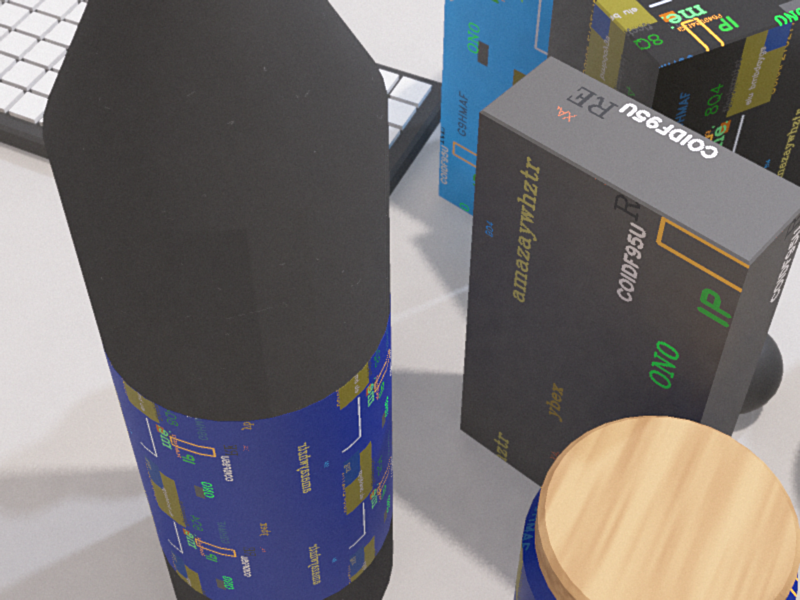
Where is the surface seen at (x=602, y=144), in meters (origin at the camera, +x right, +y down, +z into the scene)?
(0.063, -0.048, 0.392)

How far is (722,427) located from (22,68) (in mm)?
417

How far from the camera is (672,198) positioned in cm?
37.7

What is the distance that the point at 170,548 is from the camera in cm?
43.7

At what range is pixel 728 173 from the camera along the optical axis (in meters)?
0.384

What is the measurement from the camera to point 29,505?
0.515 meters

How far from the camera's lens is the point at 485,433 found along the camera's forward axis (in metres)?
0.525

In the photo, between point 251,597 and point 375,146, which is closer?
point 375,146

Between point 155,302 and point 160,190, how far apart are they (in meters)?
0.038

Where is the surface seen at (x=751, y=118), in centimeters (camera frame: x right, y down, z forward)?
(13.4, -6.9, 48.2)

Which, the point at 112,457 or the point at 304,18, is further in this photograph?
the point at 112,457

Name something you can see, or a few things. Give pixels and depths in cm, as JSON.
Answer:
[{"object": "box", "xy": [612, 269], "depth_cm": 40.4}]

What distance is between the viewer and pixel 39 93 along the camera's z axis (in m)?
0.658

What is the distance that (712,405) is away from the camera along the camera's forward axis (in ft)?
1.379

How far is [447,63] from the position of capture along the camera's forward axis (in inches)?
22.20

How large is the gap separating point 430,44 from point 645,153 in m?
0.338

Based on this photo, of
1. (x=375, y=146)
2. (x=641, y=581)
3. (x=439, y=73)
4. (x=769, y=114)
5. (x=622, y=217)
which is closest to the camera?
(x=375, y=146)

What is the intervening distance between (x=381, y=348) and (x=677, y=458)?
0.312 ft
